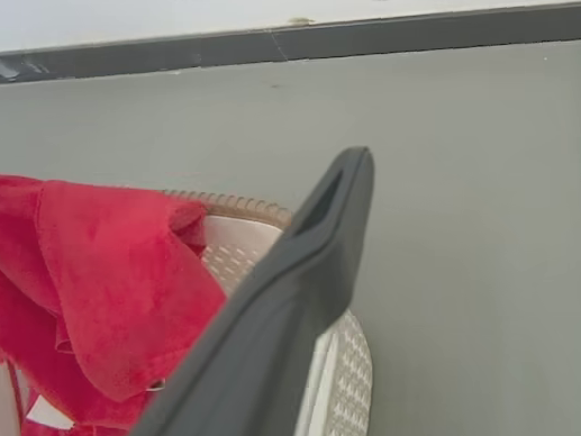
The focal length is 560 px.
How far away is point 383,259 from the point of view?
44.0cm

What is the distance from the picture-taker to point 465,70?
0.490m

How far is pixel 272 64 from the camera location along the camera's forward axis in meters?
0.591

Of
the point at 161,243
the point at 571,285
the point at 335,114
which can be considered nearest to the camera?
the point at 161,243

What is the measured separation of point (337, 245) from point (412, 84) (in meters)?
0.450

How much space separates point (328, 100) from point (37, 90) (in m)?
0.359

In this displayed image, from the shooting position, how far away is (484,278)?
1.307 feet

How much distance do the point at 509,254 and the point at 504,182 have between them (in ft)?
0.206

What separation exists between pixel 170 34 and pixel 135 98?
85 millimetres

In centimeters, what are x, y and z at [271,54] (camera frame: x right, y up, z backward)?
(-2.1, 16.7, -58.1)

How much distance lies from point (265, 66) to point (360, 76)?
4.26 inches

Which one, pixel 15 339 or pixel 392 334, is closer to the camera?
pixel 15 339

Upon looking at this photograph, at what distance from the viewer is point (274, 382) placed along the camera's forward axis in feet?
0.238

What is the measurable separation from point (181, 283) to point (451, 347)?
18.8cm

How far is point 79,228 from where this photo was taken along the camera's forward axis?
31.3 centimetres

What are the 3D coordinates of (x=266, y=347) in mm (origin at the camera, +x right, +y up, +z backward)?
(-2, -16, -75)

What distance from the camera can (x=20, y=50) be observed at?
0.683 meters

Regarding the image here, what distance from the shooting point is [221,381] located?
0.236 feet

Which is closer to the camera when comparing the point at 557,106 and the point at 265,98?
the point at 557,106

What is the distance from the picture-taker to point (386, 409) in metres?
0.390

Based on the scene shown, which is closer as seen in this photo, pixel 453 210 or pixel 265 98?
pixel 453 210

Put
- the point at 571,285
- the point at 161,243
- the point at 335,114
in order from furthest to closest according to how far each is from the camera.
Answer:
the point at 335,114, the point at 571,285, the point at 161,243

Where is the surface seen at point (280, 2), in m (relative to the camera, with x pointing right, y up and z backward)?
(-0.012, 0.198, -0.517)
